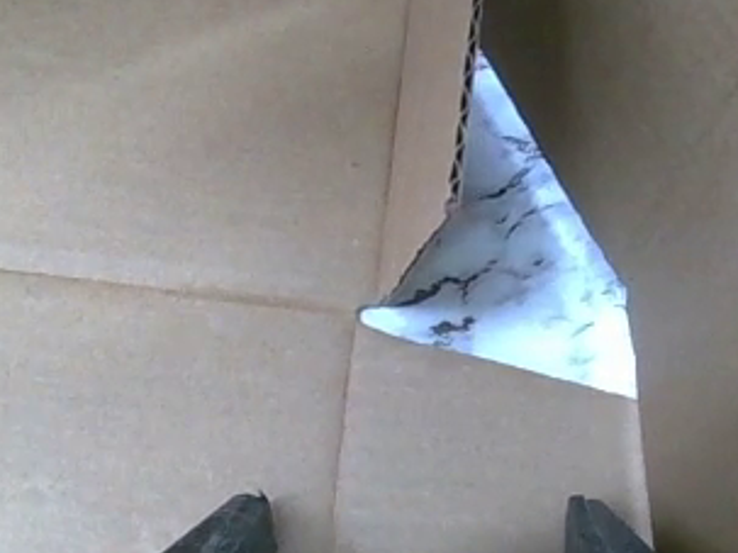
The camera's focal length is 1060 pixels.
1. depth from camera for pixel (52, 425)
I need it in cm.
From where the picture was taken, pixel (52, 425) is about 16.0 cm away.
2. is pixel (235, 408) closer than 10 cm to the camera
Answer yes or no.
No
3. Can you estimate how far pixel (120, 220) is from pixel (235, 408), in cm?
As the crow flies, pixel (235, 408) to pixel (120, 220) is 3.5 cm.
